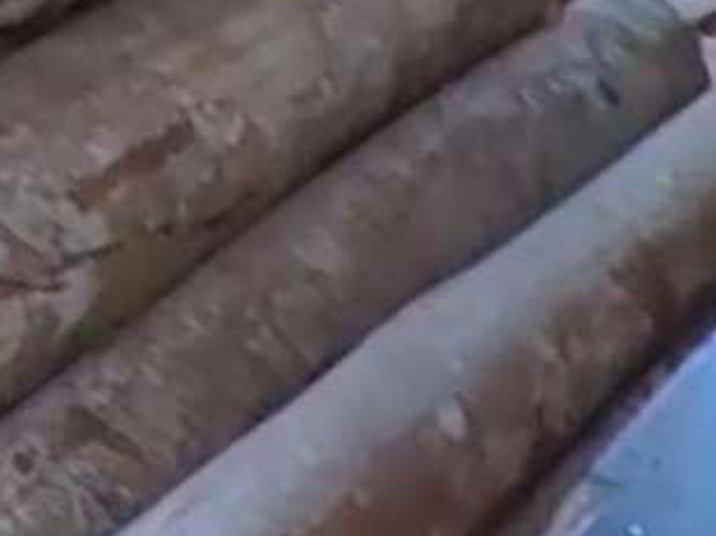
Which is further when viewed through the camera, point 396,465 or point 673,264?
point 673,264

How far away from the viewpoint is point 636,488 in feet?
3.709

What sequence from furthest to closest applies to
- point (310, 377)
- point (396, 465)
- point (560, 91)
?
point (560, 91) → point (310, 377) → point (396, 465)

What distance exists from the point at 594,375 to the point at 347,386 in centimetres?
26.1

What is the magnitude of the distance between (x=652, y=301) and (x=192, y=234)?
451 mm

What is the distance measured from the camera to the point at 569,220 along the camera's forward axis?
1.406 metres

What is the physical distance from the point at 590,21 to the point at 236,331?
0.712 metres

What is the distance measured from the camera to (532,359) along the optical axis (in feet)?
4.097

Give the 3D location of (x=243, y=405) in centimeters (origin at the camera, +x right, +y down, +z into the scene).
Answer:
(-9.4, 11.2, 120.6)

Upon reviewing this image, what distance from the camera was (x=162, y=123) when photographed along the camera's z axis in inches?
47.01

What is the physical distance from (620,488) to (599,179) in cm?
43.5

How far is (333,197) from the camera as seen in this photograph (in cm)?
140.5

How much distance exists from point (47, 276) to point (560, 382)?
45.3cm

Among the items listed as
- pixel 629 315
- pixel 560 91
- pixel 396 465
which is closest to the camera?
pixel 396 465

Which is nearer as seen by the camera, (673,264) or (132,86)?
(132,86)

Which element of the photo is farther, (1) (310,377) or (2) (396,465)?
(1) (310,377)

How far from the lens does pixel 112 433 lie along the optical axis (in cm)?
113.0

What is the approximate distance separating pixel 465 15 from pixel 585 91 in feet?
0.542

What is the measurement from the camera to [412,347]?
122.2 centimetres

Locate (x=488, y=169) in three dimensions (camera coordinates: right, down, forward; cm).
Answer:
(12.9, -9.9, 150.2)

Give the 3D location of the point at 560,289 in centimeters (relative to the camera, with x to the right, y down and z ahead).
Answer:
(17.1, 1.8, 130.1)

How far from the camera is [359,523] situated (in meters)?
1.053

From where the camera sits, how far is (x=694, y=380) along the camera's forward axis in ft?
4.164
